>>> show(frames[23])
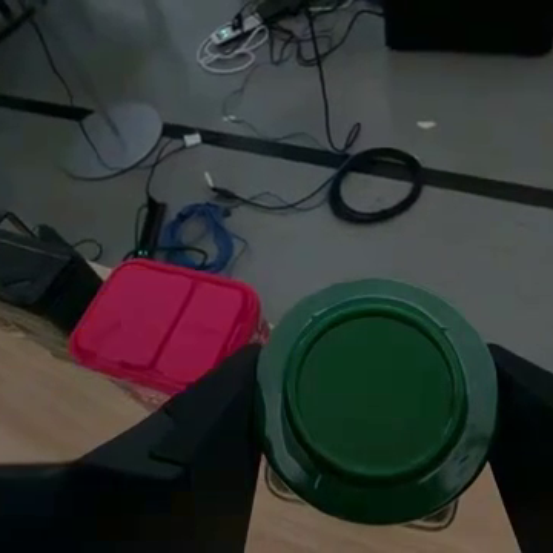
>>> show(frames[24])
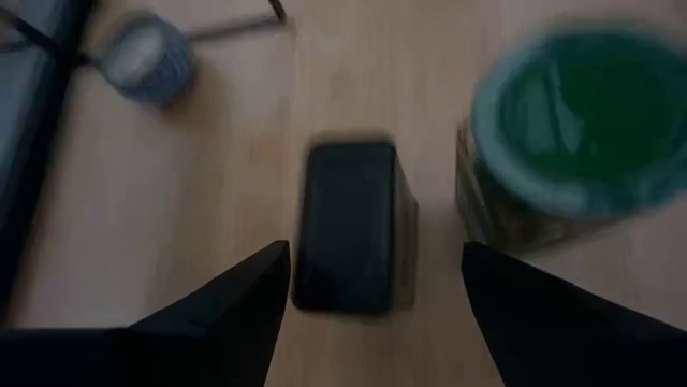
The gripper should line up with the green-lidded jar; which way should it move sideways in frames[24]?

Right.

